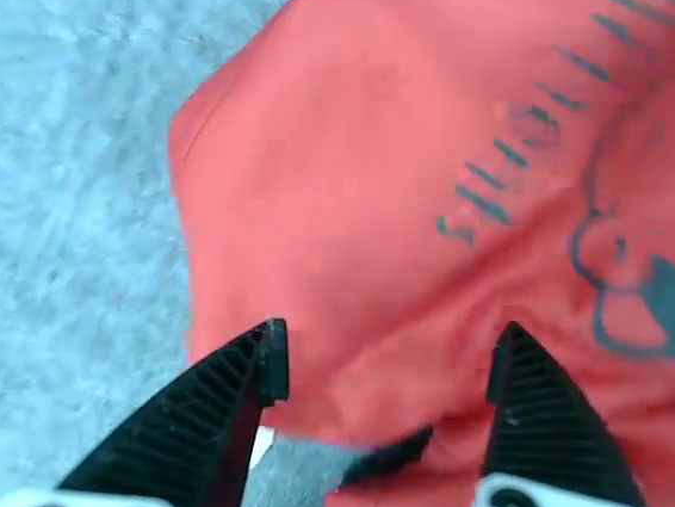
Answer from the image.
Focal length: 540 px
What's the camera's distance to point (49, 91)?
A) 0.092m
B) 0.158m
B

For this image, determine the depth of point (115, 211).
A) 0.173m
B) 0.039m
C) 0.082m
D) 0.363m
A

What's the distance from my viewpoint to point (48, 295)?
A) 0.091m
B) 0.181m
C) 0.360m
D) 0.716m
B

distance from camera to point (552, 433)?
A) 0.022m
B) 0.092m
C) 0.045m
B

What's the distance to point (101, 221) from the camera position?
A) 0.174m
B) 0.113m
A

